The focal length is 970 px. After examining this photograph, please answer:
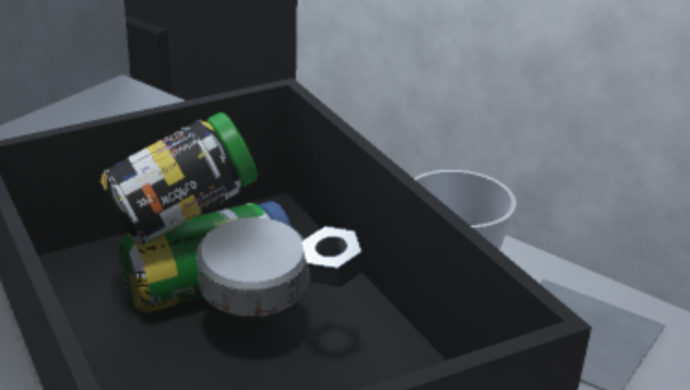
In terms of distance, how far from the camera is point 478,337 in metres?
0.71

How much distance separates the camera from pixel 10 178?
79.8cm

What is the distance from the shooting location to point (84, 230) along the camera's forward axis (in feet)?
2.82

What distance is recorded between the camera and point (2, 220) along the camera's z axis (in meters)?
0.70

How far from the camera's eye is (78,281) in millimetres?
818

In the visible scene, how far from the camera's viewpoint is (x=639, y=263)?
4.181 ft

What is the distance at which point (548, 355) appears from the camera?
60.9 cm

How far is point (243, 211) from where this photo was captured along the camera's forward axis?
0.80m

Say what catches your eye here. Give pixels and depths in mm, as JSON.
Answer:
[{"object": "nut", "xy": [341, 252], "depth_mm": 726}, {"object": "can", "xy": [252, 267], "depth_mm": 715}, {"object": "jar", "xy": [180, 178], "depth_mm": 723}]
